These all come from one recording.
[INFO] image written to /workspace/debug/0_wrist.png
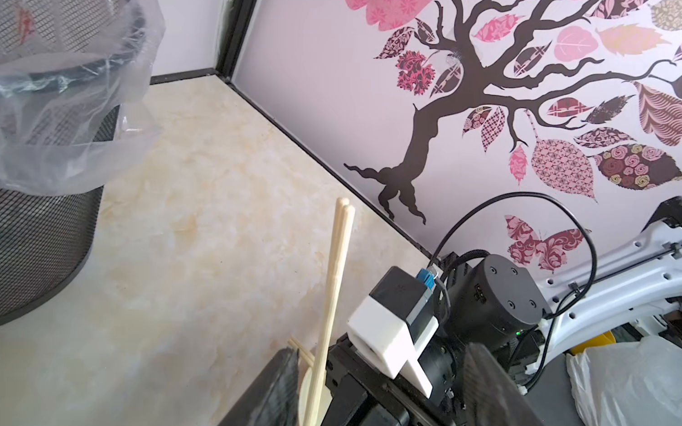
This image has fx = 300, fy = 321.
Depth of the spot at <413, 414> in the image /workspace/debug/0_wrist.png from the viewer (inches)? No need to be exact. 8 inches
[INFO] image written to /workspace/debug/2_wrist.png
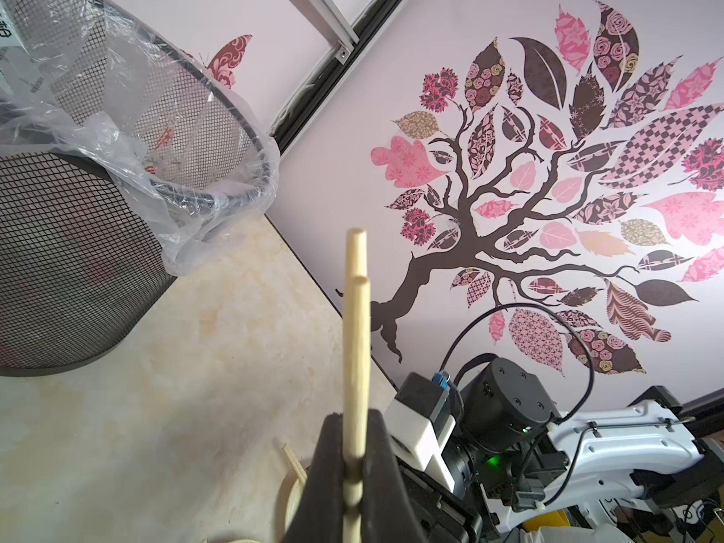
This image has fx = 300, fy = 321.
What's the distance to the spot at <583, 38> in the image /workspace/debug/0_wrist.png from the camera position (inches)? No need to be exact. 18 inches
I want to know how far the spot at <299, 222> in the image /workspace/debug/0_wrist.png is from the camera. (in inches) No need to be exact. 23 inches
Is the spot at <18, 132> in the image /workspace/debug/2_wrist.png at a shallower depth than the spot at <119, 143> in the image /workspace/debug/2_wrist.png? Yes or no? yes
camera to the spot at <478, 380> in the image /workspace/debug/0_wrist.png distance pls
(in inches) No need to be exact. 3 inches
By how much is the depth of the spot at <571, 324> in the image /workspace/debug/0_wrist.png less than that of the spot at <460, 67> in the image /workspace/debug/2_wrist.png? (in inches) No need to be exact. 15 inches
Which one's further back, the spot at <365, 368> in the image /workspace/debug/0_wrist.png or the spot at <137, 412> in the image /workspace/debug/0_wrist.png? the spot at <137, 412> in the image /workspace/debug/0_wrist.png
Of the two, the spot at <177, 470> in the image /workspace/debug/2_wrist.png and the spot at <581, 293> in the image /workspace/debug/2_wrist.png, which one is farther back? the spot at <581, 293> in the image /workspace/debug/2_wrist.png
